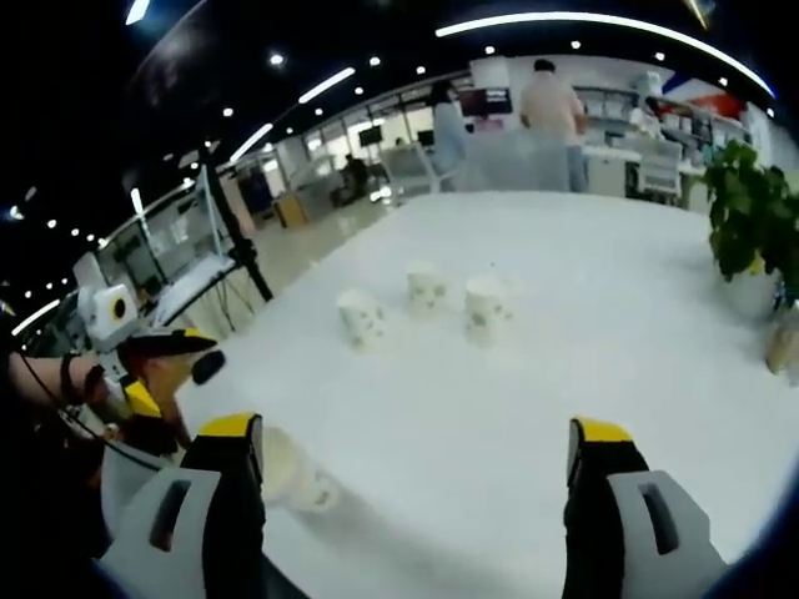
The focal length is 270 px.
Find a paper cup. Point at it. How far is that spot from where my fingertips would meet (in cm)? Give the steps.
Where the fingertips would meet: pixel (435, 412), depth ≈ 12.8 cm
Paper cup: pixel (362, 312), depth ≈ 35.5 cm
Forward = object depth - fingertip depth = 35.5 - 12.8 = 22.7 cm
Right of the fingertips ≈ -8.0 cm
Down from the fingertips ≈ -4.4 cm
Distance = √(forward² + right² + down²) = √(22.7² + (-8.0)² + (-4.4)²) = 24.5 cm
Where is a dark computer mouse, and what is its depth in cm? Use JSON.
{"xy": [209, 365], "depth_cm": 42.6}
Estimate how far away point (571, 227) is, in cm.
57.6
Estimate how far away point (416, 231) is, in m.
0.766
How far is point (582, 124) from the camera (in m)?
1.557
